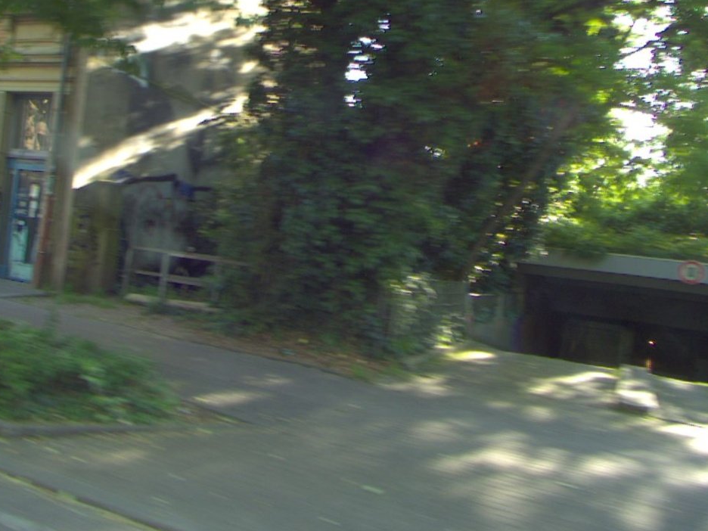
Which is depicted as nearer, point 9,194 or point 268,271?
point 268,271

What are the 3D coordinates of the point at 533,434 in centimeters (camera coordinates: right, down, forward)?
(177, 164, 786)

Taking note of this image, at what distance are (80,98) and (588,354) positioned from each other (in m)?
32.9

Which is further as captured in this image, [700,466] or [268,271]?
[268,271]

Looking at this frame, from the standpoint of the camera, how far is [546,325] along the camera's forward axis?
104 feet

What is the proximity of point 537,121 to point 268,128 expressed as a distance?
8353mm

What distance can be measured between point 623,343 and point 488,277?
21441 mm

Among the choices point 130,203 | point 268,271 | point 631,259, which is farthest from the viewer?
point 631,259

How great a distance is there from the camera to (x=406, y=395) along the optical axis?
905 centimetres

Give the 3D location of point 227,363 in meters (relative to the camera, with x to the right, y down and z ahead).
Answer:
(-1.57, 1.16, 9.09)

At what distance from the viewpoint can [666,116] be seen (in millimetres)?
9317

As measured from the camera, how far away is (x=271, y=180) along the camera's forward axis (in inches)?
437

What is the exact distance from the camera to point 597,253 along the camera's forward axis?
21.8 m

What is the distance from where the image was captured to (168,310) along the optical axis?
12.4 m

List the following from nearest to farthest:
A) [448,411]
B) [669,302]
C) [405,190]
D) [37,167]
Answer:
[448,411]
[405,190]
[37,167]
[669,302]

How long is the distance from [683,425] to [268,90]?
6.93 m

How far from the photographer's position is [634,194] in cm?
1037

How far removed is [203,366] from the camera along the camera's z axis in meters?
8.67

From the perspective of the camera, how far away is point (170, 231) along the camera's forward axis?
52.7 feet

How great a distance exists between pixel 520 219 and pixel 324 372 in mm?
9879

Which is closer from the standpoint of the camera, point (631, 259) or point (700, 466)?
point (700, 466)

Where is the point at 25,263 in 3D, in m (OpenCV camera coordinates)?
(-6.37, -0.03, 13.77)

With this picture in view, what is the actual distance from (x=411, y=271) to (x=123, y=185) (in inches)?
234
